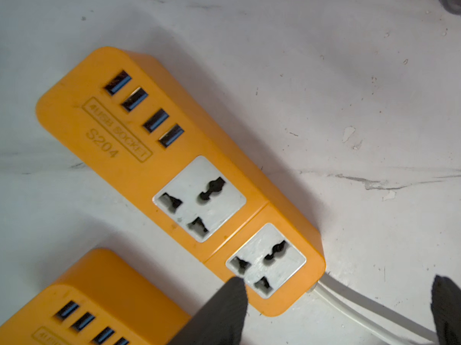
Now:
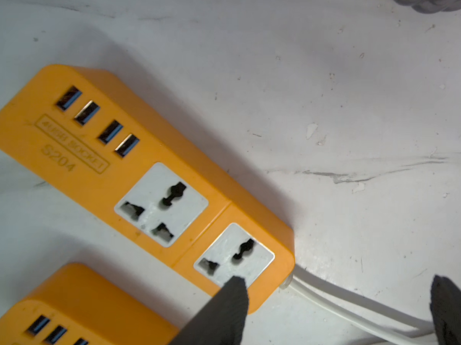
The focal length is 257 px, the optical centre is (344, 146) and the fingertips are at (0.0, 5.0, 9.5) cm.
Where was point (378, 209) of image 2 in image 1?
[406, 219]
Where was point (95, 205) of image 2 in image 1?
[134, 194]
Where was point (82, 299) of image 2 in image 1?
[109, 287]
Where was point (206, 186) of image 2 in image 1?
[246, 183]
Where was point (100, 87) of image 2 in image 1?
[150, 74]
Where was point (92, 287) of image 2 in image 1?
[119, 275]
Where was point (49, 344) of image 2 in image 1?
[76, 330]
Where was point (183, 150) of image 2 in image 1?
[224, 144]
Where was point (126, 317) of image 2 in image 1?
[150, 308]
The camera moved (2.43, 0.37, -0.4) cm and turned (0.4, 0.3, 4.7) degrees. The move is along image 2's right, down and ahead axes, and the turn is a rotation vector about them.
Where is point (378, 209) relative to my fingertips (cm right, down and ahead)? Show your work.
Match in image 1: (406, 219)
Lens distortion: small
With the camera's turn undone = (406, 219) rotated by (-0.4, -0.3, -4.7) degrees = (411, 216)
Shift in x = 411 - 378 = 33 px
Pixels from centre = 411 - 344 = 67 px
Depth = (focal length * move right - pixels from centre * move ahead) / shift = (257 * 2.43 - 67 * (-0.4)) / 33 = (624.51 - (-26.8)) / 33 = 651.31 / 33 = 19.7 cm
Right of the camera ≈ 2.6 cm
Down from the camera ≈ 4.6 cm
From the fingertips = (right, down, depth) - fingertips = (2.6, 4.6, 19.7) - (0.0, 5.0, 9.5) = (2.6, -0.4, 10.2) cm
If I closed now, would that point be between the fingertips? no
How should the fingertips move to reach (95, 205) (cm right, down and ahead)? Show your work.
Match in image 1: (134, 194)
Lens distortion: small
With the camera's turn undone = (134, 194) rotated by (-0.4, -0.3, -4.7) degrees = (136, 213)
Shift in x = 136 - 95 = 41 px
Pixels from centre = 136 - 344 = -208 px
Depth = (focal length * move right - pixels from centre * move ahead) / shift = (257 * 2.43 - (-208) * (-0.4)) / 41 = (624.51 - 83.2) / 41 = 541.31 / 41 = 13.2 cm
Right of the camera = (x - centre x) * depth / focal length = (95 - 344) * 13.2 / 257 = -12.8 cm
Down from the camera = (y - centre y) * depth / focal length = (205 - 146) * 13.2 / 257 = 3.0 cm
From the fingertips = (right, down, depth) - fingertips = (-12.8, 3.0, 13.2) - (0.0, 5.0, 9.5) = (-12.8, -2.0, 3.7) cm
If I closed now, would that point be between the fingertips? no
